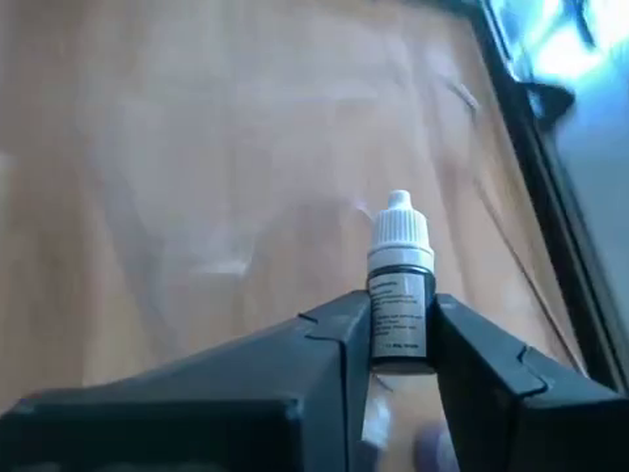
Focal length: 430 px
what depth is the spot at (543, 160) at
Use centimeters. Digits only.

35.9

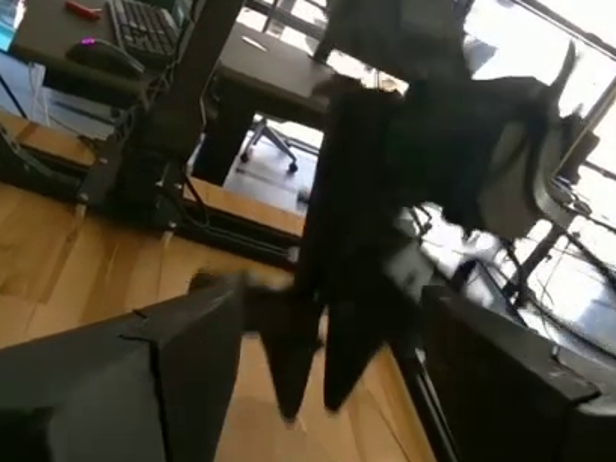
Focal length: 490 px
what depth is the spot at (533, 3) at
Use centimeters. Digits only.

334.1

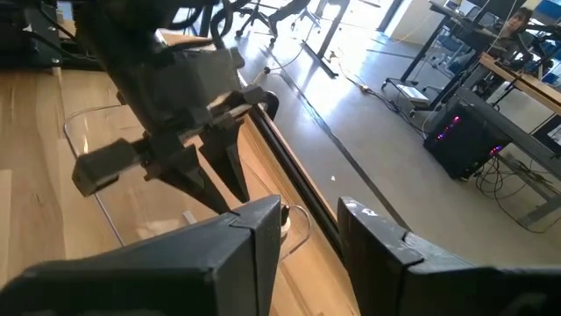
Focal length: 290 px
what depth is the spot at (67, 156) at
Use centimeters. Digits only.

37.3

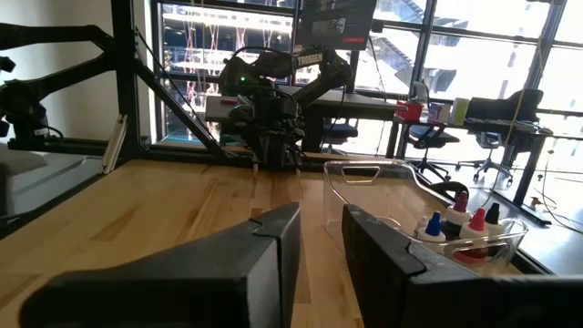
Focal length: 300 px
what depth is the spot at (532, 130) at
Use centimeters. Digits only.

231.2

